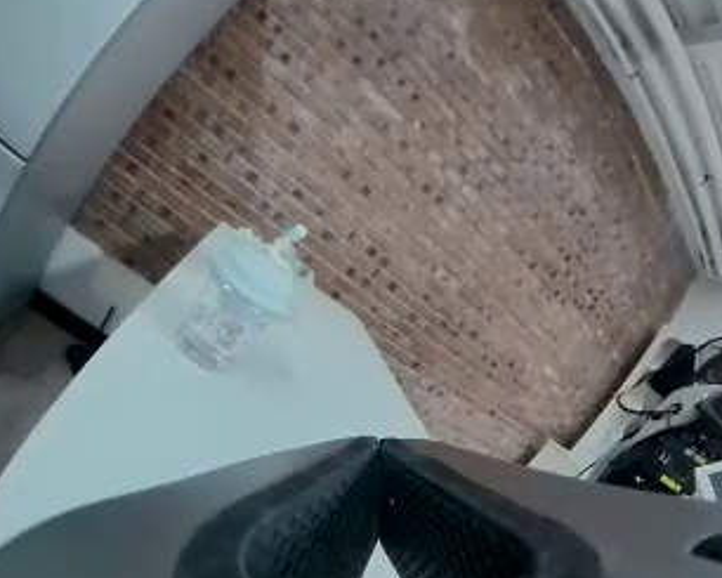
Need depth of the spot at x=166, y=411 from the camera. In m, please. 0.31
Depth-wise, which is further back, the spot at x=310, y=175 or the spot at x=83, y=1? spot at x=310, y=175
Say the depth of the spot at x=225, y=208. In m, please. 1.26
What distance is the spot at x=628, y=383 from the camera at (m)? 2.21
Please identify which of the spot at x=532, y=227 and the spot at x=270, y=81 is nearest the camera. spot at x=270, y=81
